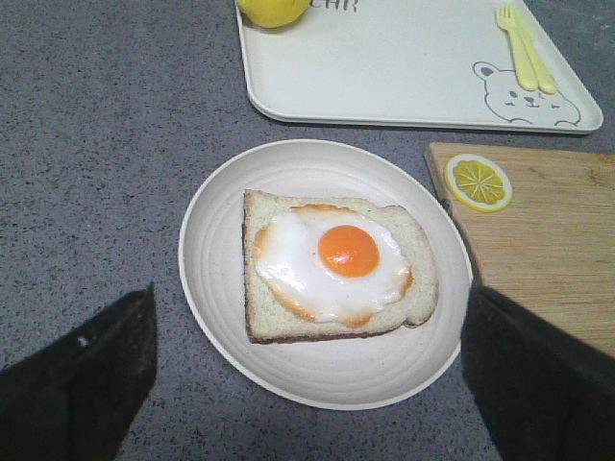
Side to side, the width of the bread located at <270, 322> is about 13.3 centimetres.
